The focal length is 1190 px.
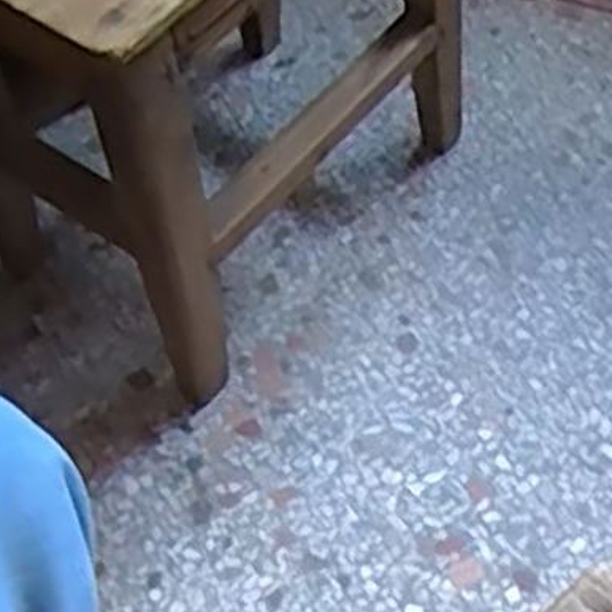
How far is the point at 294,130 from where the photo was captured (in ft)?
2.64

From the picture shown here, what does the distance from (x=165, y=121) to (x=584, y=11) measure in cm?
56.9

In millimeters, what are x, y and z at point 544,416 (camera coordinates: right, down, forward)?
(167, 77, 839)

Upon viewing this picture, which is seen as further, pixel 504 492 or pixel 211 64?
pixel 211 64

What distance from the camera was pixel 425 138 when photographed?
100.1 cm

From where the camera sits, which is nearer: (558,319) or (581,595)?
(581,595)

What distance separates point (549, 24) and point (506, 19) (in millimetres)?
39

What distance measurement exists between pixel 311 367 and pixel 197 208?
202mm

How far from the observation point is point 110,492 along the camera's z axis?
82.2cm

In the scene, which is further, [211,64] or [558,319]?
[211,64]

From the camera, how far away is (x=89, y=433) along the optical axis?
85.9cm

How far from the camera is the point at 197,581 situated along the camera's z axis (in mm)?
786

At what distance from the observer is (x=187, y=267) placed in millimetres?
751

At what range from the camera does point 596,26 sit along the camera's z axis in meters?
1.07

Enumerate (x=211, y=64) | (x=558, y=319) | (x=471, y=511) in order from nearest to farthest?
1. (x=471, y=511)
2. (x=558, y=319)
3. (x=211, y=64)

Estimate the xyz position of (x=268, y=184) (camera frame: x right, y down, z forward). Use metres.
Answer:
(-0.025, -0.081, 0.786)

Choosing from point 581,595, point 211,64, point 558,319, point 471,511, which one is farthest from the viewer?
point 211,64

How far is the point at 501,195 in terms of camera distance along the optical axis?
3.147ft

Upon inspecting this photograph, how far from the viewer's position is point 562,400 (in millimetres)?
846

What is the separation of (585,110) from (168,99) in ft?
1.58

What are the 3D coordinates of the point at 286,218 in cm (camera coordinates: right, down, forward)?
(-1.6, -7.1, 95.6)

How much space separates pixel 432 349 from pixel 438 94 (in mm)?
205

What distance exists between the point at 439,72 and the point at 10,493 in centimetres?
60.1
